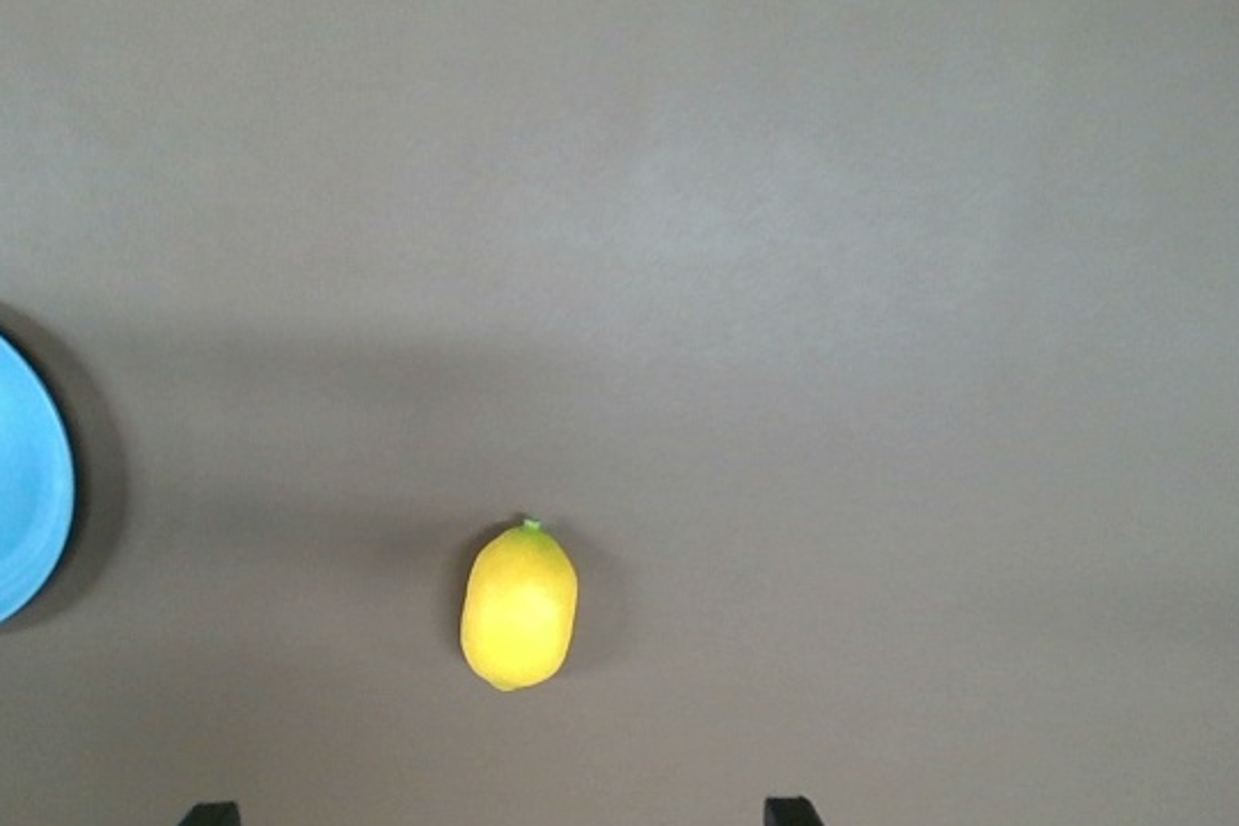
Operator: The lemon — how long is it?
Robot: approx. 3.6 inches
